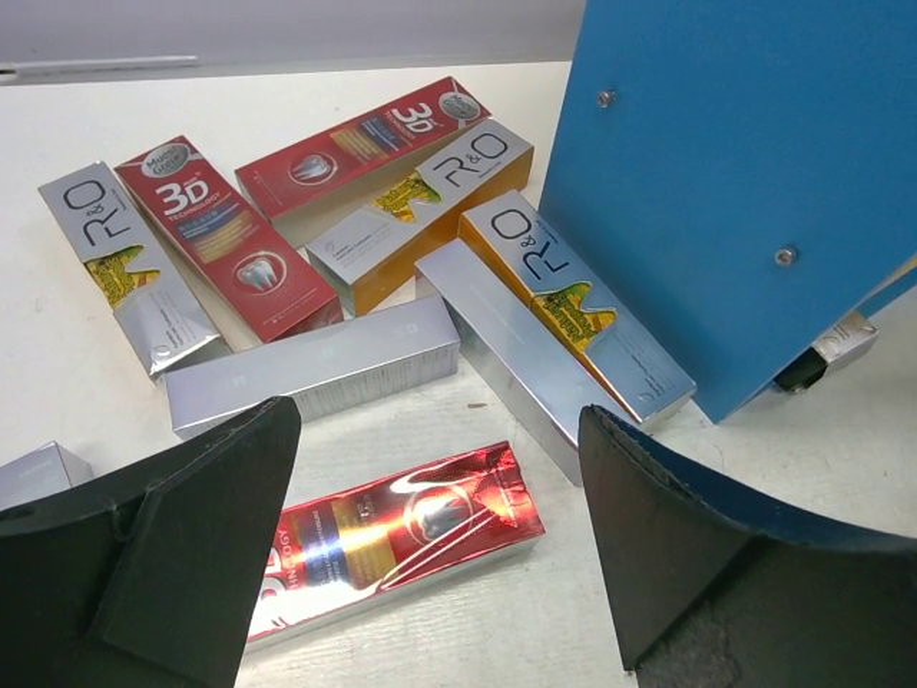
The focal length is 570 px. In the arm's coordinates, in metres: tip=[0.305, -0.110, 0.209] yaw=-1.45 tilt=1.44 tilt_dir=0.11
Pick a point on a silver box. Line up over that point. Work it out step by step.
Silver box: at (338, 366)
Where the gripper would land: (432, 547)
Offset right in the image ≈ -0.057 m
Offset up in the image ≈ 0.099 m
Image right, in the arm's axes = (cos(yaw), sin(yaw)) = (cos(-1.45), sin(-1.45)) = (0.121, -0.993)
Image up, in the arm's axes = (-sin(yaw), cos(yaw)) = (0.993, 0.121)
Move = offset right * image right + offset up * image up = -0.057 * (0.121, -0.993) + 0.099 * (0.993, 0.121) = (0.091, 0.069) m
Target = tip + move = (0.305, -0.110) + (0.091, 0.069) = (0.396, -0.041) m
Length of the move = sqrt(0.091^2 + 0.069^2) = 0.114 m
Lined up before moving (within 0.02 m)? 0.114 >= 0.02, so no
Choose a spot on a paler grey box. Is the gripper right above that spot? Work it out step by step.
Paler grey box: at (164, 321)
Where the gripper would land: (432, 547)
Offset right in the image ≈ -0.165 m
Offset up in the image ≈ 0.126 m
Image right, in the arm's axes = (cos(yaw), sin(yaw)) = (cos(-1.45), sin(-1.45)) = (0.121, -0.993)
Image up, in the arm's axes = (-sin(yaw), cos(yaw)) = (0.993, 0.121)
Move = offset right * image right + offset up * image up = -0.165 * (0.121, -0.993) + 0.126 * (0.993, 0.121) = (0.105, 0.179) m
Target = tip + move = (0.305, -0.110) + (0.105, 0.179) = (0.410, 0.069) m
Length of the move = sqrt(0.105^2 + 0.179^2) = 0.208 m
Lined up (within 0.02 m)? 0.208 >= 0.02, so no
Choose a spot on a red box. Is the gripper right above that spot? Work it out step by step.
Red box: at (250, 264)
Where the gripper would land: (432, 547)
Offset right in the image ≈ -0.123 m
Offset up in the image ≈ 0.172 m
Image right, in the arm's axes = (cos(yaw), sin(yaw)) = (cos(-1.45), sin(-1.45)) = (0.121, -0.993)
Image up, in the arm's axes = (-sin(yaw), cos(yaw)) = (0.993, 0.121)
Move = offset right * image right + offset up * image up = -0.123 * (0.121, -0.993) + 0.172 * (0.993, 0.121) = (0.156, 0.143) m
Target = tip + move = (0.305, -0.110) + (0.156, 0.143) = (0.461, 0.033) m
Length of the move = sqrt(0.156^2 + 0.143^2) = 0.212 m
Lined up (within 0.02 m)? 0.212 >= 0.02, so no
